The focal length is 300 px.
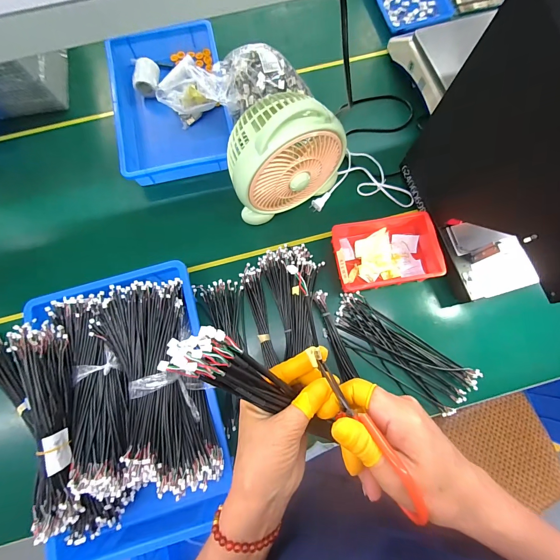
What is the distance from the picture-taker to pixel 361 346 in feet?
1.91

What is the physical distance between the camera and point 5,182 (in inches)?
27.55

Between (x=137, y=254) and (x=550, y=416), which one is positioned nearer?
(x=137, y=254)

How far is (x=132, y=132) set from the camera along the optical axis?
0.67 m

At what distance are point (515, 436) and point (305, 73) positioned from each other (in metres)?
1.07

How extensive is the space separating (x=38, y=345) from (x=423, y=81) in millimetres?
884

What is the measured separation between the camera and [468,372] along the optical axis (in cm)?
56.4

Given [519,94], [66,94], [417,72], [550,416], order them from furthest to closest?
[550,416]
[66,94]
[417,72]
[519,94]

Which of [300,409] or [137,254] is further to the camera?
[137,254]

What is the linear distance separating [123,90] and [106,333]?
0.56 metres

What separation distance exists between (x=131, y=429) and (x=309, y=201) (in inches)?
20.90

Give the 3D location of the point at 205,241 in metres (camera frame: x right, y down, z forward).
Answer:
(-0.182, -0.095, 0.728)

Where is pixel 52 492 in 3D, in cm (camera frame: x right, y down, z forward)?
(-33.0, 30.8, 43.1)

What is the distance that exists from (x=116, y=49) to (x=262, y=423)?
871 mm

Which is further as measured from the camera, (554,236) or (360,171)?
(360,171)

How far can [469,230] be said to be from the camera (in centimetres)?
61.1

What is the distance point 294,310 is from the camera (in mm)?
562

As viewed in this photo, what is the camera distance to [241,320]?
0.60 meters

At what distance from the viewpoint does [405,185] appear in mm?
659

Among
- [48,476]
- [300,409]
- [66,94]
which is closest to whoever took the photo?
[300,409]

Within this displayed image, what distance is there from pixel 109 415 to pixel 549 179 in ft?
2.27

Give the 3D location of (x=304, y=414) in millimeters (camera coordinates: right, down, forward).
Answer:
(19, 103, 228)

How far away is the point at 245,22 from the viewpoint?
76.3 cm
